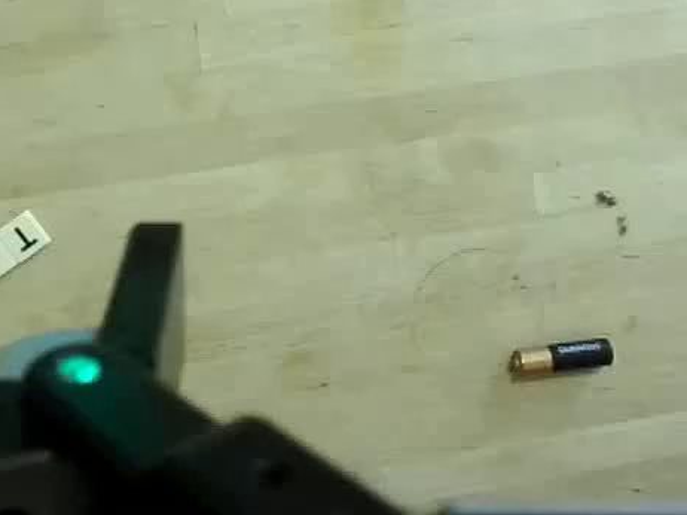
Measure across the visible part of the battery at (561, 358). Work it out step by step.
Physical span ≈ 5.3 cm
Edges: (508, 367), (611, 350)
Apparent span = sqrt((611 - 508)^2 + (367 - 350)^2) = 104 px
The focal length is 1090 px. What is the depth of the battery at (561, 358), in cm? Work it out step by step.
Distance = focal length * physical span / apparent span = 1090 * 5.3 / 104 = 55.5 cm
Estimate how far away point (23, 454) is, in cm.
11.1
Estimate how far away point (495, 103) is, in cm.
53.6
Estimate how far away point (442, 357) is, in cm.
55.1
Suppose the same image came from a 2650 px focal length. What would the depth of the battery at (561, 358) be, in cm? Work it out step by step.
Distance = focal length * physical span / apparent span = 2650 * 5.3 / 104 = 135.0 cm
